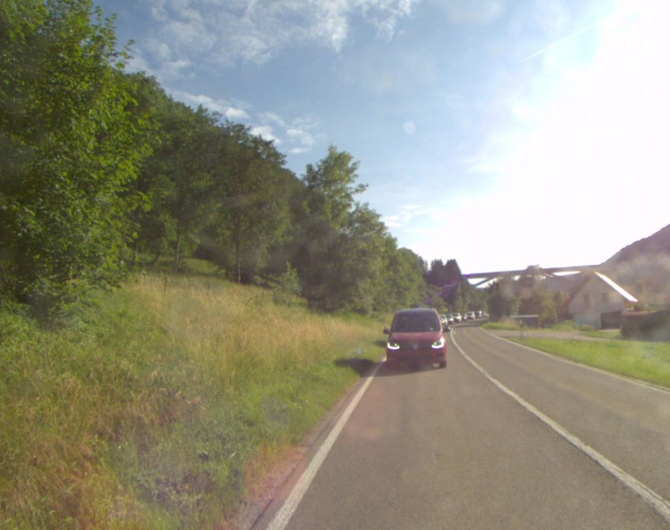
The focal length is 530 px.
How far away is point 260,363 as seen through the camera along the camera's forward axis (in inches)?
487

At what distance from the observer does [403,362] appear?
14.7 metres

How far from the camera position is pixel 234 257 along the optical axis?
219ft

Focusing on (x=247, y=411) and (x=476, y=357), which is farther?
(x=476, y=357)

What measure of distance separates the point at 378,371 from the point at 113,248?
8.11m

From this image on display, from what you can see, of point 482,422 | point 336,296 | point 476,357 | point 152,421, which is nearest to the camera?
point 152,421

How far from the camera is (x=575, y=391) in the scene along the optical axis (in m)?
10.0

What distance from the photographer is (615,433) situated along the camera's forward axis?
21.4 ft

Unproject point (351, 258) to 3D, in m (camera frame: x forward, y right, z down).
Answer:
(39.09, 1.54, -0.40)

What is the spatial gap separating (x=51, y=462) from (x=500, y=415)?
621cm

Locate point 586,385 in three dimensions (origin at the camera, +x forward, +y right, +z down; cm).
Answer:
(1092, 558, 261)

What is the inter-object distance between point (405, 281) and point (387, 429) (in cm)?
6415

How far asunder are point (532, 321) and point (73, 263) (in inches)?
2198

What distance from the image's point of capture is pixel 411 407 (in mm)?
9472

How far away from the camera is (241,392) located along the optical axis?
10600mm

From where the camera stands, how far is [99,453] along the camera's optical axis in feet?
17.6

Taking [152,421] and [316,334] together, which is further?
[316,334]

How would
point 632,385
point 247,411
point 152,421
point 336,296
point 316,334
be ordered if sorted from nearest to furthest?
point 152,421 → point 247,411 → point 632,385 → point 316,334 → point 336,296

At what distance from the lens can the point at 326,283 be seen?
130 feet

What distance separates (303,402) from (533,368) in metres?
8.01

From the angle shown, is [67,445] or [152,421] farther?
[152,421]

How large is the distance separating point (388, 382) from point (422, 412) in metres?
4.35

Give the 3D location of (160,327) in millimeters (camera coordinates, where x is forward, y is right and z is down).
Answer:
(14553, -4437, 1667)
